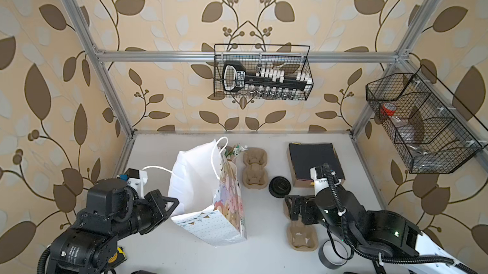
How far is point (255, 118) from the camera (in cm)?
120.0
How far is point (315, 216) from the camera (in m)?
0.571
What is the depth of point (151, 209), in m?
0.513
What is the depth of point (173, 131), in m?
1.267
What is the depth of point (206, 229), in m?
0.627
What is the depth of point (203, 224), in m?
0.597
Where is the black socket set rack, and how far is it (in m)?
(266, 80), 0.852 m
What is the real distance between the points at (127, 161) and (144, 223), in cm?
72.8
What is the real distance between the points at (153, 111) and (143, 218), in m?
0.790
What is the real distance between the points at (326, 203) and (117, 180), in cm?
41.0
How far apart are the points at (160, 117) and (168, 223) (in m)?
0.772
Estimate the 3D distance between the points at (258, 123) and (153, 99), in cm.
53.0
